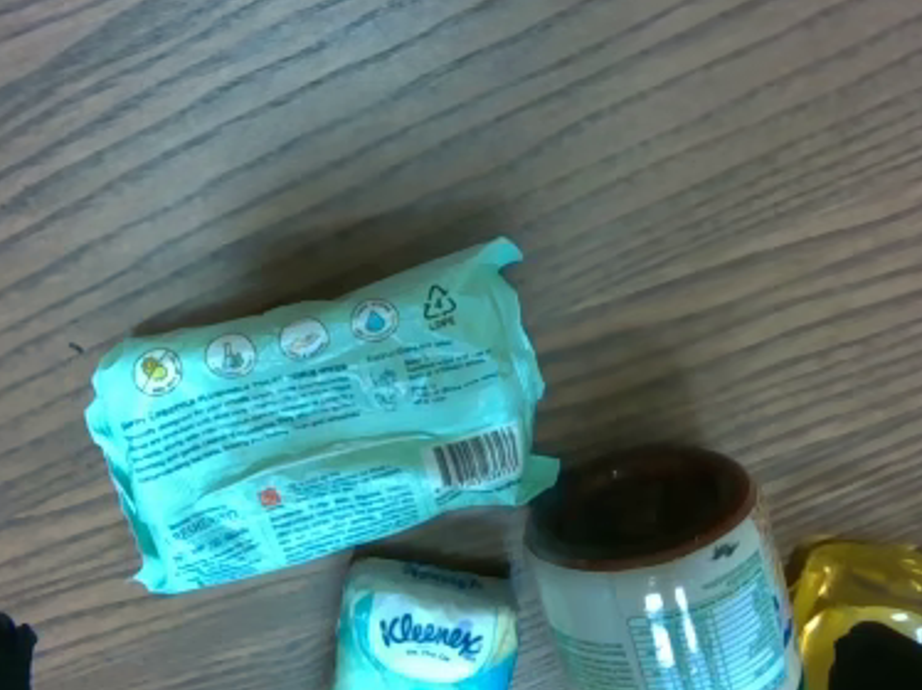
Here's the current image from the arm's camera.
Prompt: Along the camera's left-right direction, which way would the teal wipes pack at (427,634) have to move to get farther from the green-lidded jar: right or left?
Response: left

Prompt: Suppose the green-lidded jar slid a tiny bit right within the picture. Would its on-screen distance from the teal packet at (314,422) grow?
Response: yes

